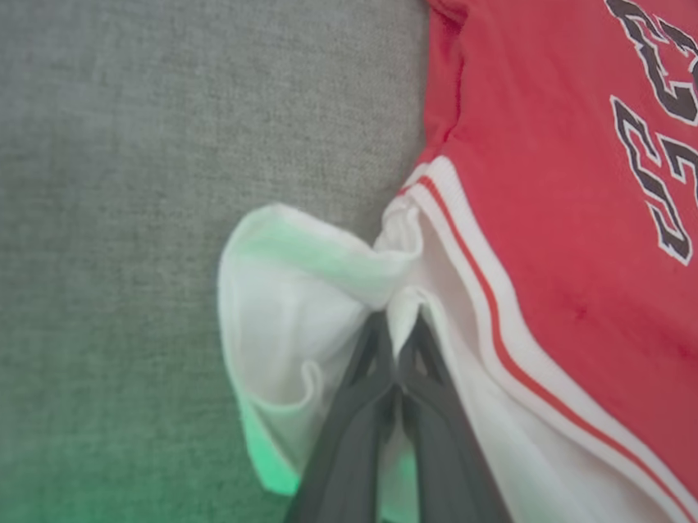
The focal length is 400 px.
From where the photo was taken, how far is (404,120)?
110 mm

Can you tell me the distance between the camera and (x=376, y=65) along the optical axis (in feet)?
0.36

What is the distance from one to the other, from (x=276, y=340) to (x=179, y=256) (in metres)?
0.03

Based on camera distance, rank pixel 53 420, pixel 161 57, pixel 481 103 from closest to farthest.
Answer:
pixel 53 420
pixel 161 57
pixel 481 103

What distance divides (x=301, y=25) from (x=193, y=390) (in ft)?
0.31

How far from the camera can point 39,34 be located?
0.09 metres

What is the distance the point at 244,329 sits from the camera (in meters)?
0.09

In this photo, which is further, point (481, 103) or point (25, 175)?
point (481, 103)

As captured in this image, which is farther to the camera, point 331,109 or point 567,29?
point 567,29

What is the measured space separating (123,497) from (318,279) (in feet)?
0.17

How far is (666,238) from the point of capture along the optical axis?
0.485 ft

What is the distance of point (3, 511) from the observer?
70mm

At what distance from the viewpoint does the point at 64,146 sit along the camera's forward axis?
0.09 m

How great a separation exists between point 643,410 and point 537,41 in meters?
0.14

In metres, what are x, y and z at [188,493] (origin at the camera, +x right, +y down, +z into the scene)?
(-0.029, 0.042, 0.077)

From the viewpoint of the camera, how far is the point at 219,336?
3.31 inches

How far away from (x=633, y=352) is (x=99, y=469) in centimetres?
14.8

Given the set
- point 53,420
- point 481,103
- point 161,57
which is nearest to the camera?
point 53,420

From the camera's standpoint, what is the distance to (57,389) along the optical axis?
7.6 cm

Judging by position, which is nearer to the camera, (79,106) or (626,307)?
(79,106)

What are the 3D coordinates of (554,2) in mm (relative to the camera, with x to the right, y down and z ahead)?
(85, -108, 153)

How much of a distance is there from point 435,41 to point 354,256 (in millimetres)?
81

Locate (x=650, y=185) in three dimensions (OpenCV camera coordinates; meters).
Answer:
(0.127, -0.032, 0.153)
